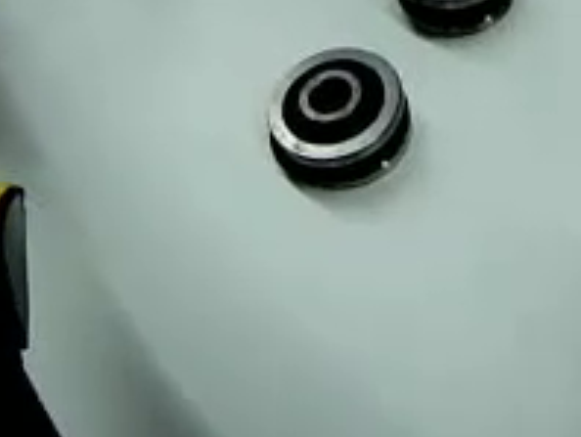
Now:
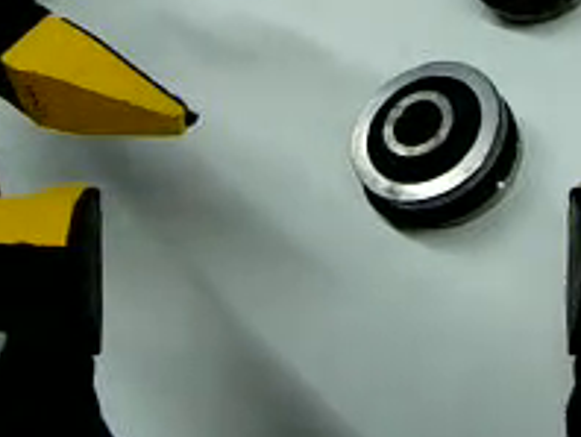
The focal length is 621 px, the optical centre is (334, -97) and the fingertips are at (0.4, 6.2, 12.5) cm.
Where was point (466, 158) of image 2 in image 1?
[364, 132]
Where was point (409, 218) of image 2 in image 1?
[306, 173]
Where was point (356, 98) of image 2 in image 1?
[279, 64]
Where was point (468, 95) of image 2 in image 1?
[376, 81]
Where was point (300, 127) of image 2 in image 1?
[222, 76]
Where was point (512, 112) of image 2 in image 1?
[408, 104]
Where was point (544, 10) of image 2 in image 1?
[453, 27]
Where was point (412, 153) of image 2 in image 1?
[320, 119]
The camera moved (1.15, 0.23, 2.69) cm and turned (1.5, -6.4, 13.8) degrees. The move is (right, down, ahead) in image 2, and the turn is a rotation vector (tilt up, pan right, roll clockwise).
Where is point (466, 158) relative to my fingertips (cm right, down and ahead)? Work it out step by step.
Same point in image 1: (364, 132)
Lens distortion: too large to triangulate
Depth by eye ≈ 13.2 cm
Right of the camera ≈ 3.0 cm
Down from the camera ≈ 5.9 cm
From the fingertips = (right, down, depth) − fingertips = (3.0, 5.9, 13.2) − (0.4, 6.2, 12.5) = (2.6, -0.3, 0.7) cm
Would the fingertips close on that exact spot? maybe
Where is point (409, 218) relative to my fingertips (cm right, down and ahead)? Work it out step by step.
Same point in image 1: (306, 173)
Lens distortion: too large to triangulate
Depth by eye ≈ 13.8 cm
Right of the camera ≈ 1.8 cm
Down from the camera ≈ 7.8 cm
From the fingertips = (right, down, depth) − fingertips = (1.8, 7.8, 13.8) − (0.4, 6.2, 12.5) = (1.4, 1.6, 1.3) cm
Would the fingertips close on that exact spot? maybe
